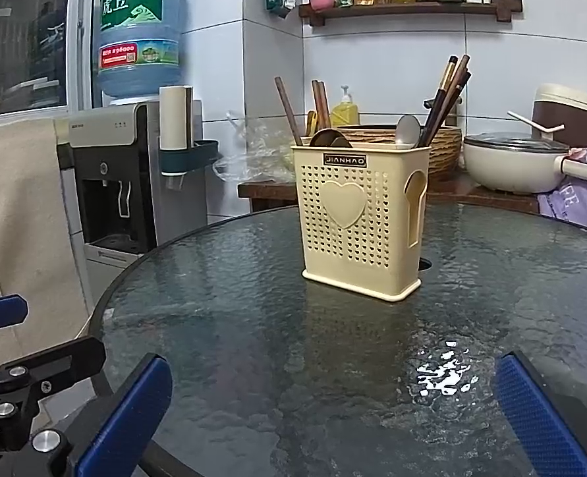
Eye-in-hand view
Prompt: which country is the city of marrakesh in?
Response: morocco

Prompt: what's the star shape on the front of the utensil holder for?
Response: it's a heart, not a star

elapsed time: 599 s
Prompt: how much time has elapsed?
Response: 599 seconds have elapsed.

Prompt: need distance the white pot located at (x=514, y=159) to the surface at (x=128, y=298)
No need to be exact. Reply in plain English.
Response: That's roughly 827 millimetres.

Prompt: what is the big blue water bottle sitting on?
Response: the blue water bottle is on top of the water dispenser.

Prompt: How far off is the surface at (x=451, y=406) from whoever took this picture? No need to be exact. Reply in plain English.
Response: That's 253 millimetres.

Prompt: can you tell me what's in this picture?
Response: a kitchen scene with a cream utensil holder on a round glass-topped table, a water dispenser to the left, a pot to the right, and blue gripper fingers in front.

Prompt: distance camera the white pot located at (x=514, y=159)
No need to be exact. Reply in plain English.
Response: About 816 millimetres.

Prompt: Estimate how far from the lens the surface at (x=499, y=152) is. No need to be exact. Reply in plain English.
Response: 836 millimetres or so.

